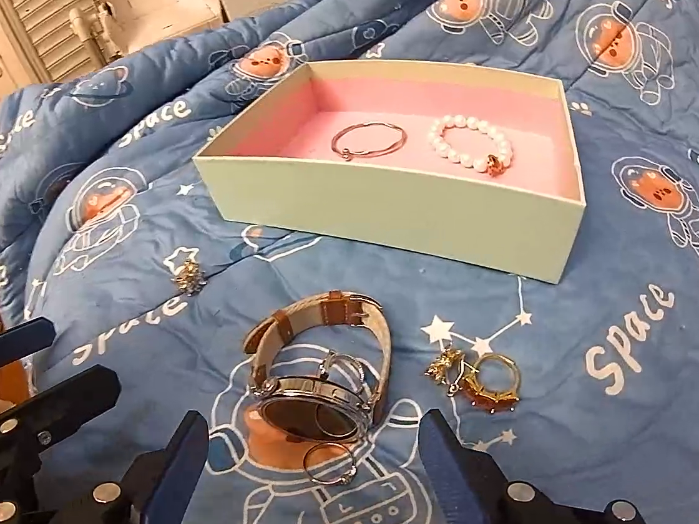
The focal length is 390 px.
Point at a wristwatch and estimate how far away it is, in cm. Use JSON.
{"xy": [314, 408], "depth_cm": 13.5}
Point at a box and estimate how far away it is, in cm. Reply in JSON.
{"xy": [269, 169], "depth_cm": 18.2}
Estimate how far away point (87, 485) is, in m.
0.140
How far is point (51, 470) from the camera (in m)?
0.149
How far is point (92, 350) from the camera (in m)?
0.187
